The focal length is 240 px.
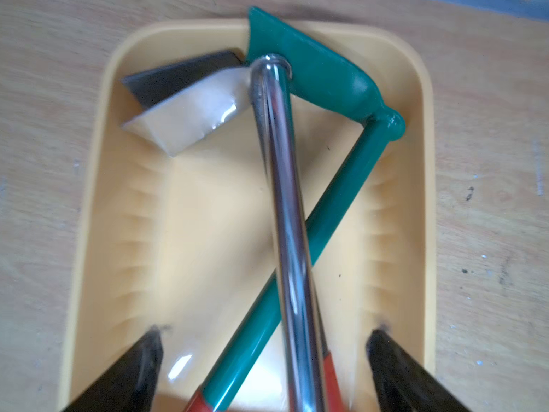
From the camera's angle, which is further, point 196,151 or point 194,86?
point 196,151

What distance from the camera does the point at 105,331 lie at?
0.605 feet

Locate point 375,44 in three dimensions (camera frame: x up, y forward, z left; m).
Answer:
(0.111, 0.180, -0.073)

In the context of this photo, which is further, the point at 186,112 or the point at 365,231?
the point at 365,231

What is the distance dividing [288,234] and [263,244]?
0.291 ft

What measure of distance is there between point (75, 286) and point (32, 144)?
7.32 inches

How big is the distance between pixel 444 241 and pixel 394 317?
3.86 inches

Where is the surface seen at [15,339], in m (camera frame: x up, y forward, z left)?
(-0.126, 0.222, 0.262)

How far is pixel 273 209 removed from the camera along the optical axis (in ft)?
0.503

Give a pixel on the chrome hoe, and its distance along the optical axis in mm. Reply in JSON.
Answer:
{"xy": [286, 213], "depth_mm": 149}

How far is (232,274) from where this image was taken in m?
0.227

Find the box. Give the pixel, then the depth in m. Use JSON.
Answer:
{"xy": [88, 250], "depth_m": 0.164}

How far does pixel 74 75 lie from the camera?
247mm

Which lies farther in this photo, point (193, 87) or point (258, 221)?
point (258, 221)

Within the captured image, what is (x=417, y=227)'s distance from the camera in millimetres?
174

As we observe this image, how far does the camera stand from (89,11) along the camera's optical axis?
0.254m

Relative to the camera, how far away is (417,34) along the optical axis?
0.850 feet

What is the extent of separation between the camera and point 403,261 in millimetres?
185

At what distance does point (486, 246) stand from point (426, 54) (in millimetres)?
189
